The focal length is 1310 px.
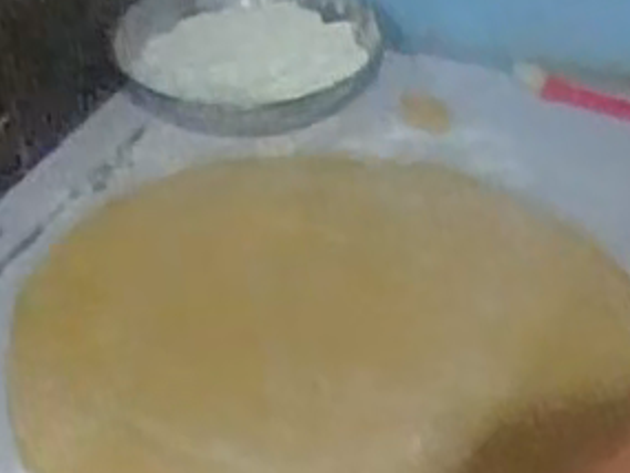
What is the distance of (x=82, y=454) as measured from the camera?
80.5 cm

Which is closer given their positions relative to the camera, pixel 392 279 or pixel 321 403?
pixel 321 403

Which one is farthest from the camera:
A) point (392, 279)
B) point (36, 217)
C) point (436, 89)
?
point (436, 89)

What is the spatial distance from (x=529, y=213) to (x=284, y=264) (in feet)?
0.81

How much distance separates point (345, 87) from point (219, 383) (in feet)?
1.41

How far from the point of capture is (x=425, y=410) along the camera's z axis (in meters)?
0.89

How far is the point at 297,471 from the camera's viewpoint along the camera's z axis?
0.83m

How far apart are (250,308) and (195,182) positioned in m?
0.20

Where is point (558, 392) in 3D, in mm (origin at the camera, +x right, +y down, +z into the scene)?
(169, 108, 911)

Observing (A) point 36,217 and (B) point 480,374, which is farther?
(A) point 36,217

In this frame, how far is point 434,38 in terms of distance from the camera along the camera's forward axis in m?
1.30

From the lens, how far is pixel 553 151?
119.8 centimetres

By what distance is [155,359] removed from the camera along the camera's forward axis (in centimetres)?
86.7

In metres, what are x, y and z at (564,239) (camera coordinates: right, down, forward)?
(0.206, 0.003, 1.077)

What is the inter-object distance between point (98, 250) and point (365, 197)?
0.25 metres

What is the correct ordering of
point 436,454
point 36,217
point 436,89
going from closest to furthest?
point 436,454
point 36,217
point 436,89

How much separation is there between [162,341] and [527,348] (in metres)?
0.26

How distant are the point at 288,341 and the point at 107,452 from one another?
0.519ft

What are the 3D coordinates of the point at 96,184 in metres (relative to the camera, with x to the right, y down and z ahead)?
(-0.195, -0.046, 1.167)

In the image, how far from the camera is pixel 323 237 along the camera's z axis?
3.296 feet

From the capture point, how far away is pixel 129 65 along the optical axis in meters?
1.31

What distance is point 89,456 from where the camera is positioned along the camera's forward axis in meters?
0.81
